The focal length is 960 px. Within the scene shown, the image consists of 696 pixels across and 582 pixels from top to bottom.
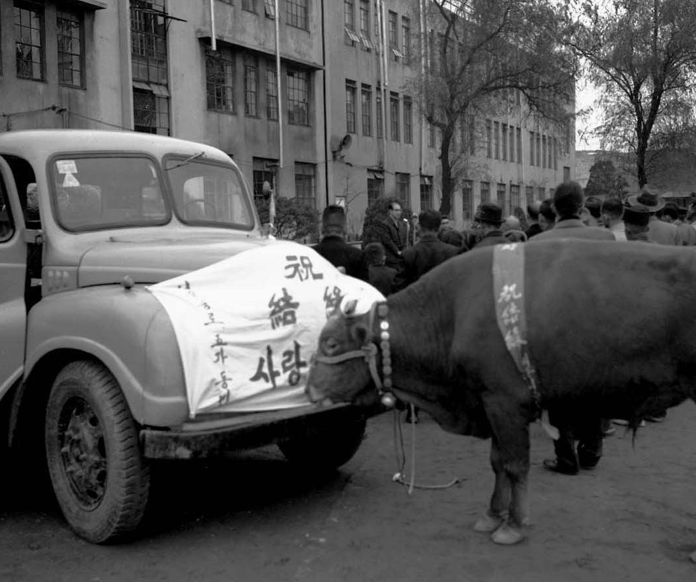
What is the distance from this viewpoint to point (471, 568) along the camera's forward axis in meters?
4.91

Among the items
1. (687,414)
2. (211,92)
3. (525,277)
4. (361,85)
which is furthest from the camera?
(361,85)

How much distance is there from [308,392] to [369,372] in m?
0.36

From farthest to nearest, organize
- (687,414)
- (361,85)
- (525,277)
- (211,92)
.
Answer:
1. (361,85)
2. (211,92)
3. (687,414)
4. (525,277)

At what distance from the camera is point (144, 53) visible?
24784 mm

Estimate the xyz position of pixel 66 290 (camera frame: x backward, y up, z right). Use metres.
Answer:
(-5.85, 0.00, -1.70)

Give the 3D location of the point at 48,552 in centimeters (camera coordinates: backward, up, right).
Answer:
(-540, -146, -166)

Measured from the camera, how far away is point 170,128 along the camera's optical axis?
2577 cm

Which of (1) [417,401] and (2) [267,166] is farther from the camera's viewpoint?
(2) [267,166]

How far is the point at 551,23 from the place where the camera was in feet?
99.9

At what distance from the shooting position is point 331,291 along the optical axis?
5.88 metres

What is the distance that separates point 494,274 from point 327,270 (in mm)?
1251

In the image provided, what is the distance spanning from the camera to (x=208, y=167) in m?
7.12

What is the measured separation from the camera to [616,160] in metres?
37.1

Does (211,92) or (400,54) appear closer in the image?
(211,92)

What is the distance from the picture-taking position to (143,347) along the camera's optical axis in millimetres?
5070

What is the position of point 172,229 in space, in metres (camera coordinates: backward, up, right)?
(-6.45, 0.41, -1.17)

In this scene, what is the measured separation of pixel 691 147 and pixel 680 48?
3928 millimetres

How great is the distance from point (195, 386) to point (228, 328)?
386mm

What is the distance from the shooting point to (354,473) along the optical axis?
6.96m

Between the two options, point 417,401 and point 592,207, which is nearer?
point 417,401

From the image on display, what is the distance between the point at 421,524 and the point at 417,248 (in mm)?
3698

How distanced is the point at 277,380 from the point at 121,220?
168 cm
